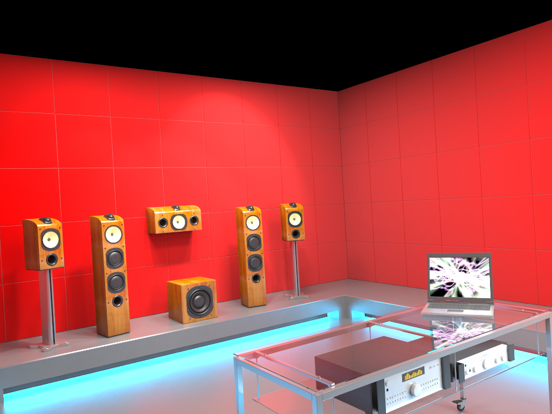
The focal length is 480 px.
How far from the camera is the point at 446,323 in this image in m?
2.28

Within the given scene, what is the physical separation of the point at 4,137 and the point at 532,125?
4.66 meters

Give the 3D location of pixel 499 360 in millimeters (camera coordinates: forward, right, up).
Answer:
(2217, 1036, -714)

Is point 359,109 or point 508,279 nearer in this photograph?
point 508,279

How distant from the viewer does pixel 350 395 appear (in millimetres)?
1884

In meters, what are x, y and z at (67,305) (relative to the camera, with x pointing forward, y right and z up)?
(4.41, -1.93, -0.91)

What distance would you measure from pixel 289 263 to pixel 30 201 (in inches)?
115

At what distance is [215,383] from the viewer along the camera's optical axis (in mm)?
3549

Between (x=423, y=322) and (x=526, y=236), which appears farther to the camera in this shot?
(x=526, y=236)

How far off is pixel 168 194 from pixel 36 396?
221 cm

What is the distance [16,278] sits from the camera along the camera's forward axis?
4176mm

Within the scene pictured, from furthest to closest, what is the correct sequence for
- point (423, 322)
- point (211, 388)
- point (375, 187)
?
point (375, 187) > point (211, 388) > point (423, 322)

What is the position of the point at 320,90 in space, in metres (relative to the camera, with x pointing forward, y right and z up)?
(6.20, 0.58, 1.51)

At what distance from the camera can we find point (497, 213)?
4608mm

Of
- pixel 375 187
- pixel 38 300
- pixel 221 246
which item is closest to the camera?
pixel 38 300

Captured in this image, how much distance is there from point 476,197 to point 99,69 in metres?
3.91

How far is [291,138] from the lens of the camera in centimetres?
592

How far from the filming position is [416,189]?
539cm

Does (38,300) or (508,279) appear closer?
(38,300)

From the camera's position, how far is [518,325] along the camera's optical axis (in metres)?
2.26

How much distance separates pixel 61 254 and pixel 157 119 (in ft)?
5.71

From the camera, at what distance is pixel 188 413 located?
3.05m

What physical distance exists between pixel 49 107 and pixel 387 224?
386 cm
